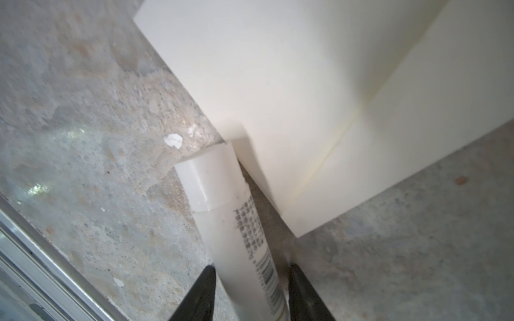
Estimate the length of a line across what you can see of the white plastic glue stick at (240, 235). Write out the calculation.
Physical span ≈ 2.3 cm
Endpoints: (206, 249), (262, 228)
Span in pixels = sqrt((262 - 206)^2 + (249 - 228)^2) = 60 px
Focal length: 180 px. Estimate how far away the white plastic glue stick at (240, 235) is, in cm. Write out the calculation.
Distance from the camera = focal length * physical span / span in pixels = 180 * 2.3 / 60 = 6.9 cm
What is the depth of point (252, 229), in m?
0.069
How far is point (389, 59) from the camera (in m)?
0.060
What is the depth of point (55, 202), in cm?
11.4
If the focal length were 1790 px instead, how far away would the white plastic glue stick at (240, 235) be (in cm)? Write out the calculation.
Distance from the camera = focal length * physical span / span in pixels = 1790 * 2.3 / 60 = 68.6 cm
